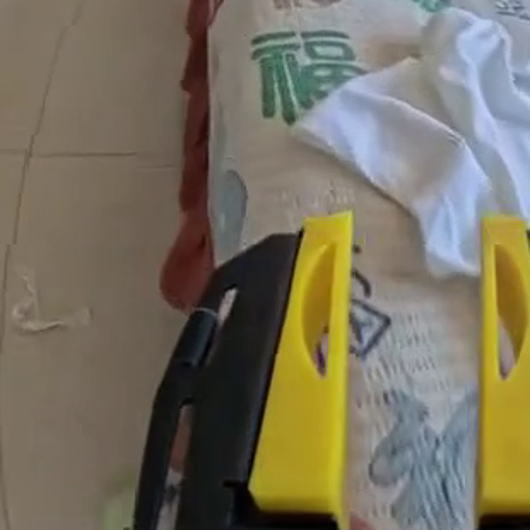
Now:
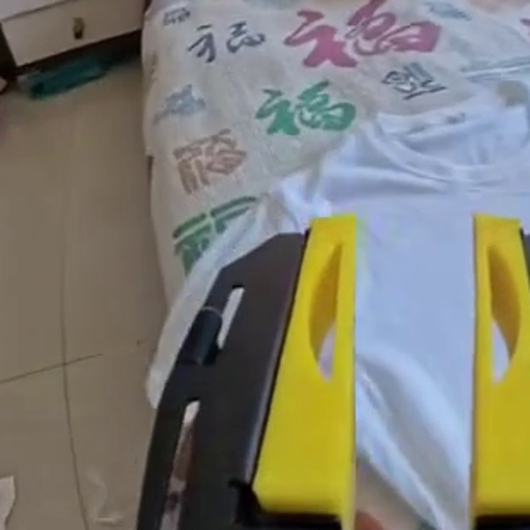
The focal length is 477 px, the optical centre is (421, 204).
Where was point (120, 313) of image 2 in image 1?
[102, 123]
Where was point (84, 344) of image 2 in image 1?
[55, 142]
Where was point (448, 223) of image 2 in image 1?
[522, 133]
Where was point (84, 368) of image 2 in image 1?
[48, 166]
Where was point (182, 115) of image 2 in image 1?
out of view
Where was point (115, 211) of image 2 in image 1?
[127, 22]
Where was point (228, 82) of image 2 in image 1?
out of view
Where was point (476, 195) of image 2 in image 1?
out of view
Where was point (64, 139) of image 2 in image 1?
out of view
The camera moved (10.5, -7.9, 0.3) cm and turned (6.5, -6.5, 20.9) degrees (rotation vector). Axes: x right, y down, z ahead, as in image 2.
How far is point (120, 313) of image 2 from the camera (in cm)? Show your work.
Match in image 1: (102, 123)
Lens distortion: too large to triangulate
Depth: about 89.1 cm
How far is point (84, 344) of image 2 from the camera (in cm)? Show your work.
Match in image 1: (55, 142)
Lens distortion: too large to triangulate
Depth: about 82.5 cm
